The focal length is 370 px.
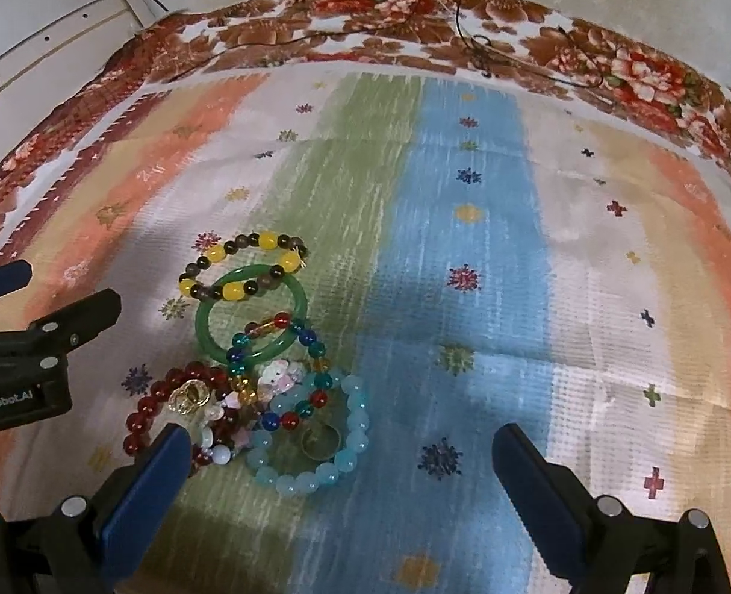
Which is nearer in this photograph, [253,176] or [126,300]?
[126,300]

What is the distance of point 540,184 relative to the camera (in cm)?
30.0

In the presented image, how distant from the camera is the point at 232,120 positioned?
38.9 cm

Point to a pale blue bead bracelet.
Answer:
(321,443)

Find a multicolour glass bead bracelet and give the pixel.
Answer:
(285,370)

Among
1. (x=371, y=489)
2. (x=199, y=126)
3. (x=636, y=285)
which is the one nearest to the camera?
(x=371, y=489)

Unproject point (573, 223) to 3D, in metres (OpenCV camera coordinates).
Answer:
(0.171, -0.063, 0.266)

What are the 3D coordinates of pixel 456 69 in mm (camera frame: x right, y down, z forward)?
(139, -342, 467)

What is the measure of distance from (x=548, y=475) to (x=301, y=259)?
0.198 meters

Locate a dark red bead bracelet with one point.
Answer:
[153, 400]

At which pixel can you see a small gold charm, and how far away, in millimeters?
(190, 397), 194 millimeters

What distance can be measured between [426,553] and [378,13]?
870 mm

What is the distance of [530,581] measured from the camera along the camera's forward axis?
128 mm

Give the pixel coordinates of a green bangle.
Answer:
(252,322)

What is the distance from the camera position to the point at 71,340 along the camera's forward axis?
0.370ft

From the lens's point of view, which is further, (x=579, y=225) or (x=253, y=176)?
(x=253, y=176)

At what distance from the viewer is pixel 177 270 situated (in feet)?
0.828

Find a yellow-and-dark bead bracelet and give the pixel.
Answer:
[243,268]

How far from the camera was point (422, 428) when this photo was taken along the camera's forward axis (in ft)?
0.600

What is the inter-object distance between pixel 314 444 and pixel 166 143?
1.279ft

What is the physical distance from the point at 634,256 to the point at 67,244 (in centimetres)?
52.2

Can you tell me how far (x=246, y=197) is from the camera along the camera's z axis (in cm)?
29.7

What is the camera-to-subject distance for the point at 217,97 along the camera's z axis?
17.37 inches
